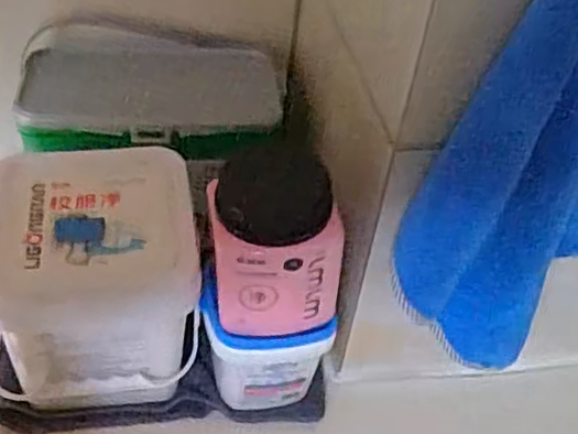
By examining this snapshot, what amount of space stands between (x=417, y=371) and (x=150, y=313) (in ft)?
0.809

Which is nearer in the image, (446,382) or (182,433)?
(182,433)

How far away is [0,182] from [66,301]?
12.1 cm

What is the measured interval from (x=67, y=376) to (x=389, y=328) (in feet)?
0.810

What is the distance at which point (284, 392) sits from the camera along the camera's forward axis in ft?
1.879

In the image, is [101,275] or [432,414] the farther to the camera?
[432,414]

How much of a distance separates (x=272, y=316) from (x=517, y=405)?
24.6 cm

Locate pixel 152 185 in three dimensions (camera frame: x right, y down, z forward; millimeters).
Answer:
(-104, -24, 549)

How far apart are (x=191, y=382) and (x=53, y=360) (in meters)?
0.109

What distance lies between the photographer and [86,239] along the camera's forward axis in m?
0.491

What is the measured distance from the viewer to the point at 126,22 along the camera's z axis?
0.655 metres

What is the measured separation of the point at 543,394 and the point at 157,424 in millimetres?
323

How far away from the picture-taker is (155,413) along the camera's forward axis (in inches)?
22.42

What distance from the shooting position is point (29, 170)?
53.9 cm

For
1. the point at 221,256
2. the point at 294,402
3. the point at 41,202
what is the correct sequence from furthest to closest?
the point at 294,402 → the point at 41,202 → the point at 221,256

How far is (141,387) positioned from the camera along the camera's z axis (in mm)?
542

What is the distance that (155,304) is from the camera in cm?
49.7

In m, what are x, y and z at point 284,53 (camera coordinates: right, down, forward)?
(-0.004, -0.145, 0.647)

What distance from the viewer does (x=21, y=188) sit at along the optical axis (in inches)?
20.82

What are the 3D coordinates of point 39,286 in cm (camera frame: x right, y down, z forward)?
(-16.3, 4.6, 46.9)

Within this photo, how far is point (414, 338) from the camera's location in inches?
22.76

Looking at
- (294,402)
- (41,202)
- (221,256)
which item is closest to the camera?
(221,256)

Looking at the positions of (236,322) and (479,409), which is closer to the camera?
(236,322)
